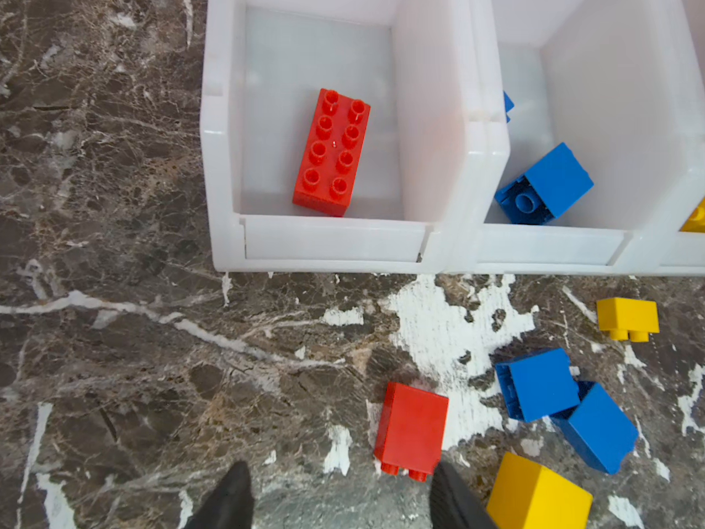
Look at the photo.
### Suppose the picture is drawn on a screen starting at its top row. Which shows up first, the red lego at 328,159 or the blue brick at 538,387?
the red lego

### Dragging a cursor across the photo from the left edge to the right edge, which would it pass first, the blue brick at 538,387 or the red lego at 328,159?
the red lego

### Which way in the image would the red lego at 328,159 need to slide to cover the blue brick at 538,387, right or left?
right

